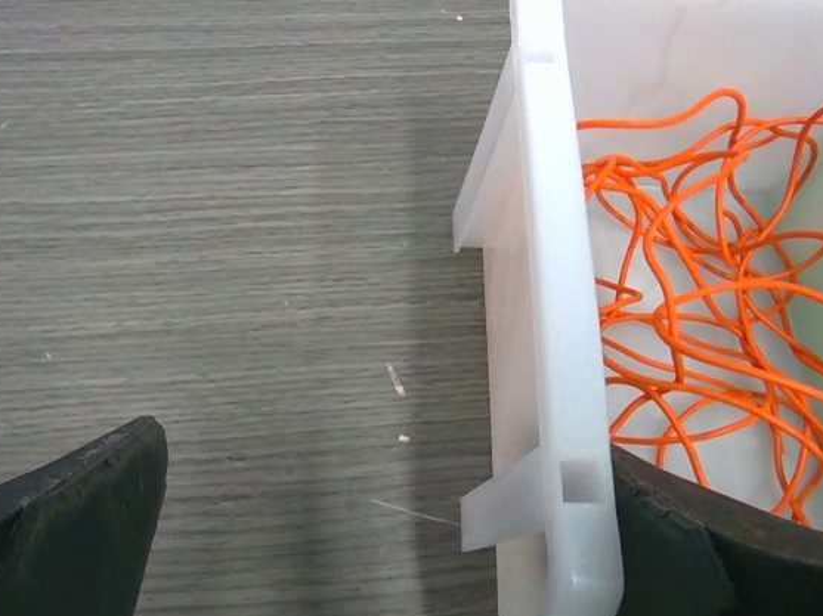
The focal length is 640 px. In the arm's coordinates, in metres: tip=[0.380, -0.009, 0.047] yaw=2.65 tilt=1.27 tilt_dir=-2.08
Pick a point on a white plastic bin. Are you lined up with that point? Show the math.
White plastic bin: pixel (609, 58)
Spot straight below the gripper: (353, 465)
Offset right in the picture ≈ 0.062 m
Offset up in the picture ≈ 0.091 m
Picture right, in the arm's axes = (cos(yaw), sin(yaw)) = (cos(2.65), sin(2.65)) = (-0.882, 0.472)
Picture up, in the arm's axes = (-sin(yaw), cos(yaw)) = (-0.472, -0.882)
Move = offset right × picture right + offset up × picture up = 0.062 × (-0.882, 0.472) + 0.091 × (-0.472, -0.882) = (-0.098, -0.051) m
New position = tip + move = (0.380, -0.009) + (-0.098, -0.051) = (0.282, -0.060) m
Length of the move = √((-0.098)² + (-0.051)²) = 0.110 m
Lined up (within 0.02 m)? 0.110 ≥ 0.02, so no
